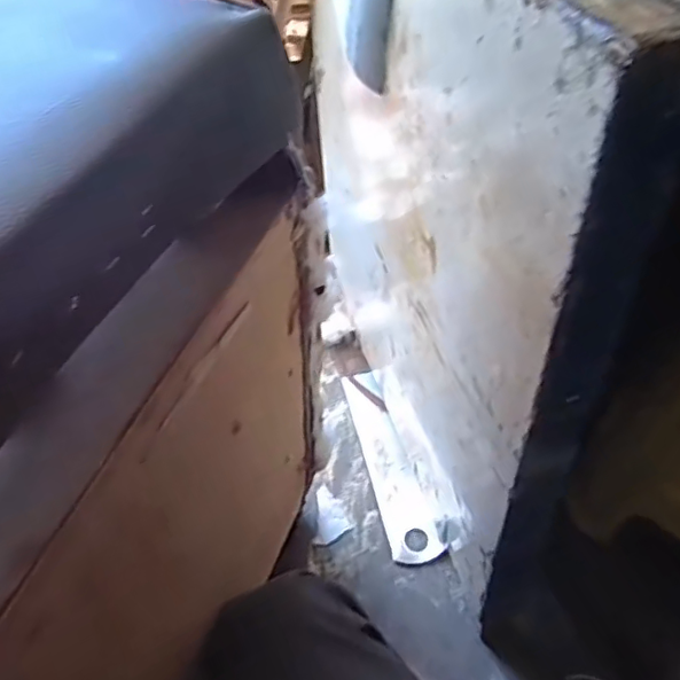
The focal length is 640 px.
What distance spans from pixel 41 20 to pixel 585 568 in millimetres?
811

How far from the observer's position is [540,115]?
0.343 metres

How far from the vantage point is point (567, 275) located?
1.202 ft

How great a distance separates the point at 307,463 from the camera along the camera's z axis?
0.717 metres

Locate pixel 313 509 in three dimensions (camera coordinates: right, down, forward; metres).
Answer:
(-0.036, 0.229, 0.906)

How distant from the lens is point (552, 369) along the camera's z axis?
1.415ft

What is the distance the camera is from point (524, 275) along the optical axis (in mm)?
414

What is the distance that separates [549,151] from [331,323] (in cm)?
75.3

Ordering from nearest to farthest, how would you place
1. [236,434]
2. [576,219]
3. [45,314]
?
[45,314]
[576,219]
[236,434]

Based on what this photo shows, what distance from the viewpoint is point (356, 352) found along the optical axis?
1077 millimetres

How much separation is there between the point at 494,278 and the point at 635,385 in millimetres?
365

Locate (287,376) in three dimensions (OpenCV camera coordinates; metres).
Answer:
(-0.045, 0.030, 0.556)

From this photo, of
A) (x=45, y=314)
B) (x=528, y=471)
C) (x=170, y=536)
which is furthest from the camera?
(x=528, y=471)

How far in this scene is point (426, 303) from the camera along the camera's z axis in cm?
63.3

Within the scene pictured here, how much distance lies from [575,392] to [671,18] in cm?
25.6

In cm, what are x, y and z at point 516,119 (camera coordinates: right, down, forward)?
(10.6, -13.2, 37.1)

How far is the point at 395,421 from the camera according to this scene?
97.1cm

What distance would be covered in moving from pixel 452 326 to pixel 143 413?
321mm

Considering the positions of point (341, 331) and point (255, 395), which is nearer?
point (255, 395)

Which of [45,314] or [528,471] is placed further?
[528,471]

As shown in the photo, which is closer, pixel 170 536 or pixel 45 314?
pixel 45 314

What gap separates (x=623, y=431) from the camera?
0.767 m

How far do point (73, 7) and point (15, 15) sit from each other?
3.1 cm
